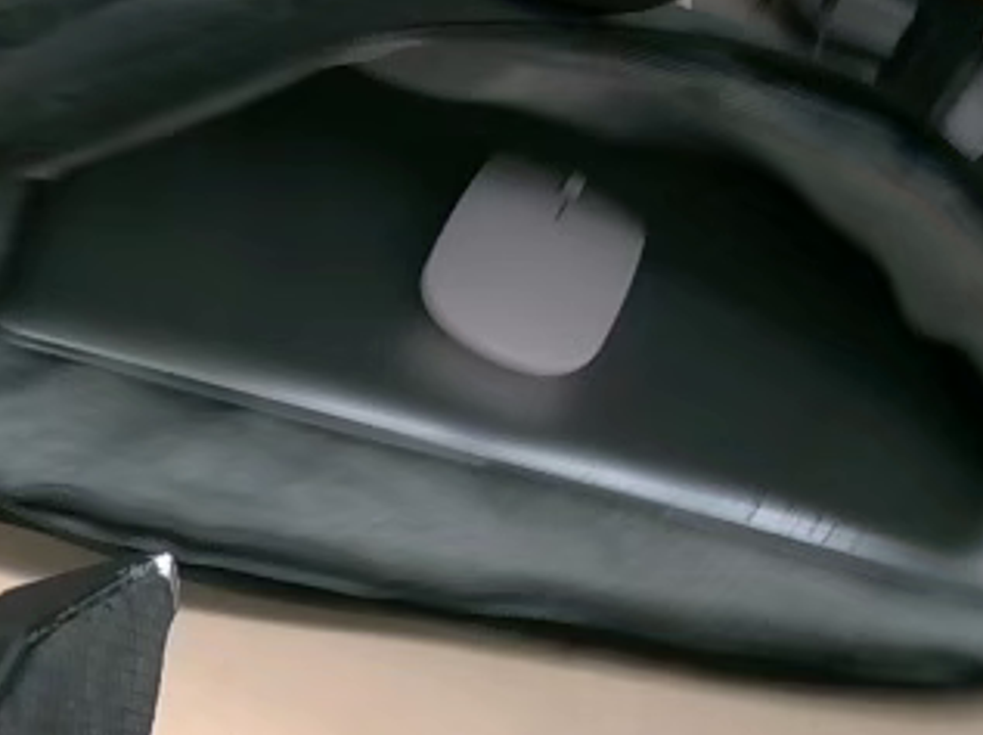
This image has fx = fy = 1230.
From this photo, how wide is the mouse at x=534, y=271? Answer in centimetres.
5.5 cm
